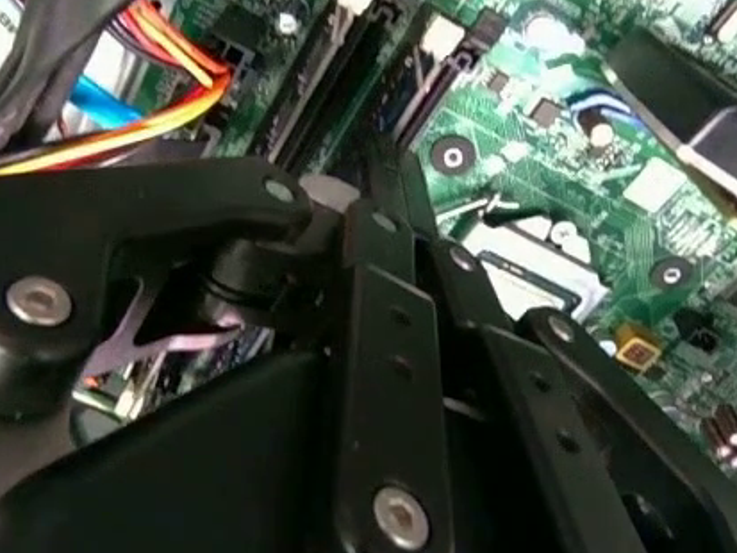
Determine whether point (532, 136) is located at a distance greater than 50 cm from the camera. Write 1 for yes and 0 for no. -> 0
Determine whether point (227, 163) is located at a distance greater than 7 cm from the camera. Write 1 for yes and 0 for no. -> 1
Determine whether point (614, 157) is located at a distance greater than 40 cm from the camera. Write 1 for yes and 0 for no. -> 0
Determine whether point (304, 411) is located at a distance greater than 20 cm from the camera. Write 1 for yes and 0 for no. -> 0
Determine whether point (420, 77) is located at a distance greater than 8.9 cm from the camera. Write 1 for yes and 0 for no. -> 1
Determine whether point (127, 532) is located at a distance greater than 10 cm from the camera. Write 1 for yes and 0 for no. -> 0
